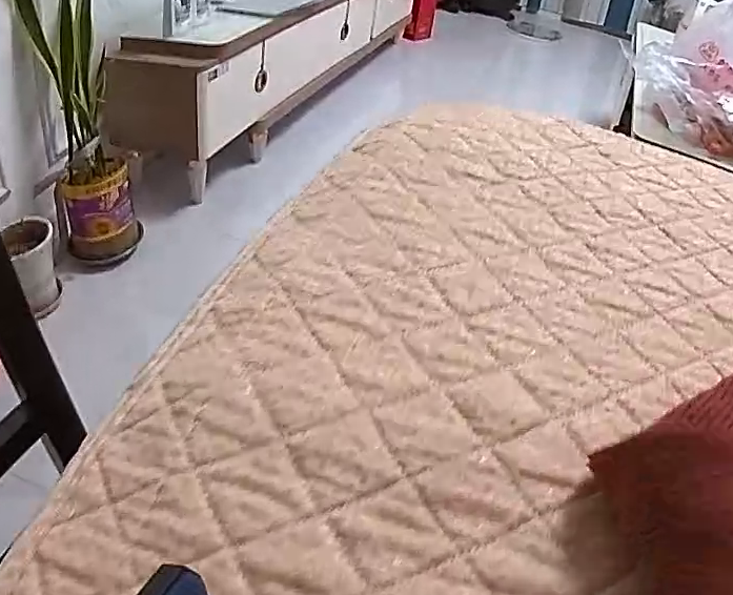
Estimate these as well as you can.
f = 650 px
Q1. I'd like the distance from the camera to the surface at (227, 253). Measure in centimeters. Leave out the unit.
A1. 149.2

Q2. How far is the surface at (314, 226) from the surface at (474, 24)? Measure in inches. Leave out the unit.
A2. 131.1

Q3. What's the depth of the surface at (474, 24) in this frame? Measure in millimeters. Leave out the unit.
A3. 3245

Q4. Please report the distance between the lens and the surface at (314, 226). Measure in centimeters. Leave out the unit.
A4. 30.0

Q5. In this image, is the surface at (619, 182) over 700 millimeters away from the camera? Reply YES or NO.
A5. NO

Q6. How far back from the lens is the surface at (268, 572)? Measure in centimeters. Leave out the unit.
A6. 16.4

